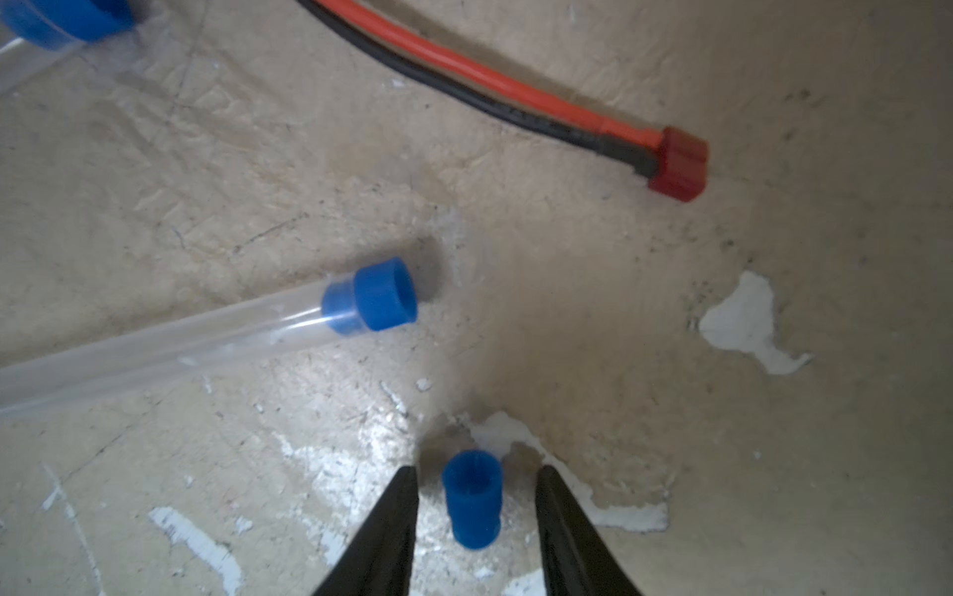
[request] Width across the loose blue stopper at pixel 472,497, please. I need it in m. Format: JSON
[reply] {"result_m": 0.015}
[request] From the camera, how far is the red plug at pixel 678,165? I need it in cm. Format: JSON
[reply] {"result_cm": 7.4}
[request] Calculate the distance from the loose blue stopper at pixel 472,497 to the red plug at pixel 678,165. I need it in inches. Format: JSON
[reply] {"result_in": 3.5}
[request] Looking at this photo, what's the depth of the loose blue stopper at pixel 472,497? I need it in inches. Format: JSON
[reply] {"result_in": 3.3}
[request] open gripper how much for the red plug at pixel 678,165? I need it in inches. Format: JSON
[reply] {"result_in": 0.4}
